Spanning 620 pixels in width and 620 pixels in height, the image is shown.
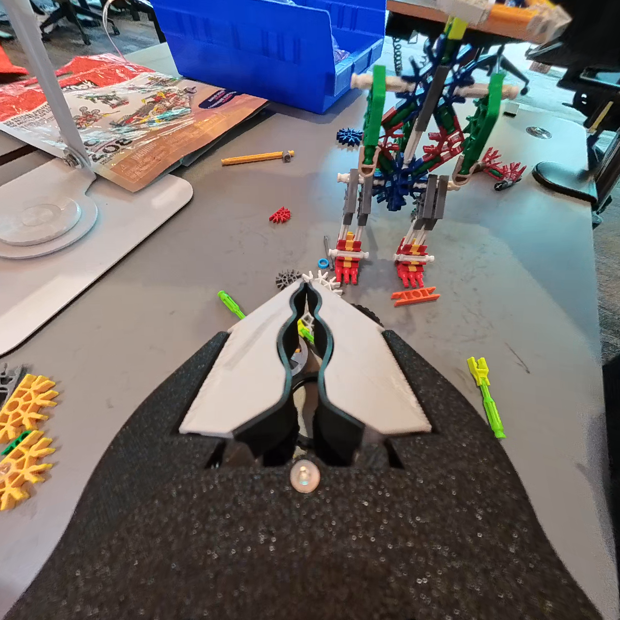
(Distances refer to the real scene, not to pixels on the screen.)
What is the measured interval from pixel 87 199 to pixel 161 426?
0.932ft

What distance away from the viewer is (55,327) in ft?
0.603

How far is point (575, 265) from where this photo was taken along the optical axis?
0.243m

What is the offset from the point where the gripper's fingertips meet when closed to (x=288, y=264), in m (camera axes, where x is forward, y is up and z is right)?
(0.076, 0.024, -0.019)

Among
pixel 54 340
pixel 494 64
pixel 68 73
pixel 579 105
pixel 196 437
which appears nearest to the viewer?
pixel 196 437

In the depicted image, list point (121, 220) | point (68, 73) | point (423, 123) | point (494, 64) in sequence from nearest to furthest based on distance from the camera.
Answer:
point (423, 123) → point (121, 220) → point (68, 73) → point (494, 64)

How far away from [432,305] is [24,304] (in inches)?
12.11

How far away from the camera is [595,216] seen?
1.098ft

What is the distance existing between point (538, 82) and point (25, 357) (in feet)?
12.639

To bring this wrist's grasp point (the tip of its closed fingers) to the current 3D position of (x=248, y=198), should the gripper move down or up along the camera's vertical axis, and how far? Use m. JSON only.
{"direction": "up", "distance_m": 0.101}

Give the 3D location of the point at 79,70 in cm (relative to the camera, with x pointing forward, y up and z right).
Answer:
(41.3, 38.0, -36.6)

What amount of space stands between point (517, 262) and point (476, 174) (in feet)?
0.473

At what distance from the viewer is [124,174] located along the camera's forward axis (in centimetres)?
26.4

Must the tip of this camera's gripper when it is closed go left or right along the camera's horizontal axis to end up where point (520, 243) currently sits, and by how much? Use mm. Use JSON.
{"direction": "right", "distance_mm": 207}

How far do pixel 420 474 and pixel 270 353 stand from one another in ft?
0.171

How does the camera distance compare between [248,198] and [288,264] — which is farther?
[248,198]

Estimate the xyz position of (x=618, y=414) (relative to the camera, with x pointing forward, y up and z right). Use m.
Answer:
(0.181, -0.073, 0.214)

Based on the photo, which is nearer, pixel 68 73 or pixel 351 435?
pixel 351 435

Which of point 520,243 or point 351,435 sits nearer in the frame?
point 351,435

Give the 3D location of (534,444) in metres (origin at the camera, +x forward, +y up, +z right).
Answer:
(0.159, -0.082, 0.137)

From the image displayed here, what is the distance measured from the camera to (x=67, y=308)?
193 millimetres

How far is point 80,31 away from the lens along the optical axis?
8.794 feet

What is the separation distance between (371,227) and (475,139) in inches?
4.71

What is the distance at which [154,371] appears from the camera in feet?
0.563

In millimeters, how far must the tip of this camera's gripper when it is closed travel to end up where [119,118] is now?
378

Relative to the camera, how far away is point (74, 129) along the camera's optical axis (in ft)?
0.752

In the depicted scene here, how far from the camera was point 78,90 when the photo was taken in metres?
0.369
